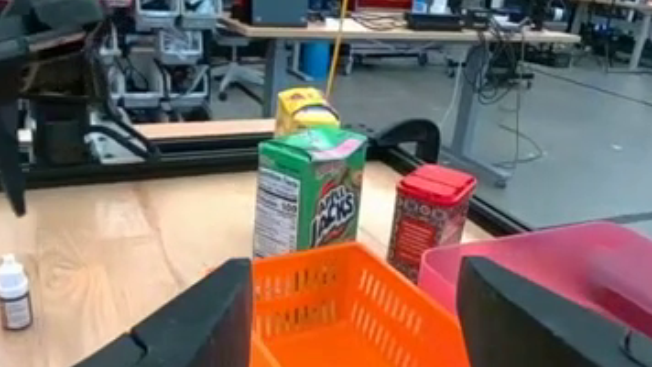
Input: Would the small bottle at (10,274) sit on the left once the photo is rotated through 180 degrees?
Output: No.
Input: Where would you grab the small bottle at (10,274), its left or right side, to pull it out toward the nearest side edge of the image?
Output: Left.
